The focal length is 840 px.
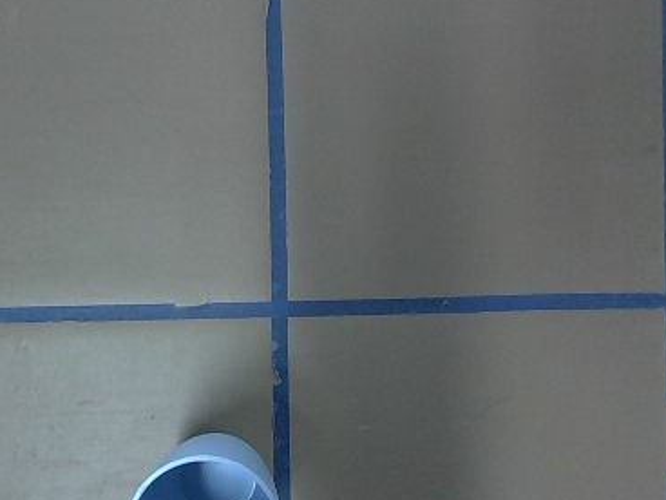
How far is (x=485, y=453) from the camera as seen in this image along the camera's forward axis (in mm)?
525

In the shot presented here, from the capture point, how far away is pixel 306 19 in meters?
0.514

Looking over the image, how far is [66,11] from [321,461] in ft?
1.039

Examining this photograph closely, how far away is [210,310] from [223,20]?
17.7 centimetres

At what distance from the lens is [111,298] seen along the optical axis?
0.506 meters

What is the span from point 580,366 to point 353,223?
16.4 centimetres

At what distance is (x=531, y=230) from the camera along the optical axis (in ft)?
1.727

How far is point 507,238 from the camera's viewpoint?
1.723ft

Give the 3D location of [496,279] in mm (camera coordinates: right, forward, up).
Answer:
(100, 525, -18)

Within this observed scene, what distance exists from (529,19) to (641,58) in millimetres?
73

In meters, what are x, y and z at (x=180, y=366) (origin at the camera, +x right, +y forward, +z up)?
(-0.094, 0.510, -0.072)

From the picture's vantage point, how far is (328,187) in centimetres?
51.6

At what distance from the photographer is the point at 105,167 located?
504 millimetres

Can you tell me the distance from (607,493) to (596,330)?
101 millimetres

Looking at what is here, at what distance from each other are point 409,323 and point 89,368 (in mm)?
199

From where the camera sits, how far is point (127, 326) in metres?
0.507

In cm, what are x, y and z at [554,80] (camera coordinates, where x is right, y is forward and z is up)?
(13.5, 52.7, 10.3)

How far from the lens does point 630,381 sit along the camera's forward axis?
532 mm
